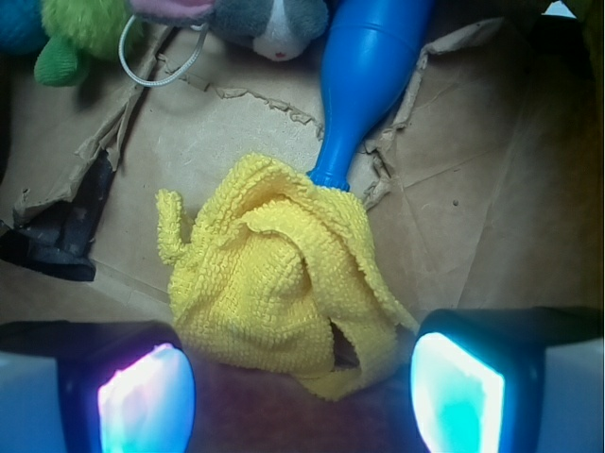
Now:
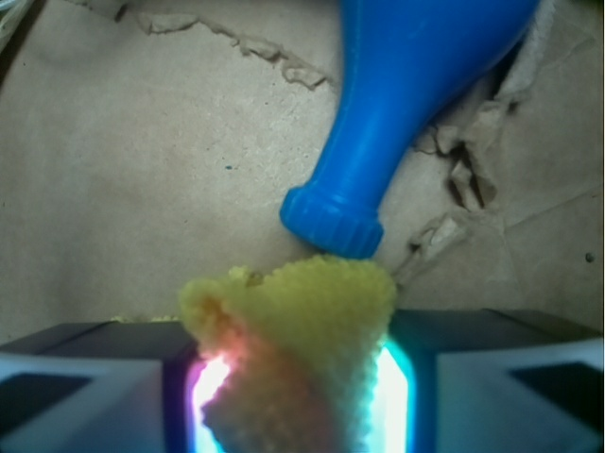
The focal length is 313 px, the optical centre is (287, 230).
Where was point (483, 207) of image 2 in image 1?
[390, 177]
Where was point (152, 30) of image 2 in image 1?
[224, 96]
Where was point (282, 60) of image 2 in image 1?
[289, 111]
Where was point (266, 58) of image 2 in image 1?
[282, 110]
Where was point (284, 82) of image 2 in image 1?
[291, 121]
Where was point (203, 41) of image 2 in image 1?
[250, 102]
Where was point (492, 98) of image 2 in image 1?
[389, 126]
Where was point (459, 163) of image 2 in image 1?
[376, 157]
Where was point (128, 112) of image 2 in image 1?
[213, 138]
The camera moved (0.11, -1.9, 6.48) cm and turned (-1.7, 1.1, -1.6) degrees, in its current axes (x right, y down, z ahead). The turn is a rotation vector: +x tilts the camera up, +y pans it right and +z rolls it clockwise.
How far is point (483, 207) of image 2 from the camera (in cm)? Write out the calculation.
In image 1: (390, 177)
Lens distortion: too large to triangulate
Depth by eye ≈ 5.9 cm
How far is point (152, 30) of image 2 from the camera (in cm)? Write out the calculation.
In image 1: (224, 96)
Lens distortion: too large to triangulate
Depth by eye ≈ 6.3 cm
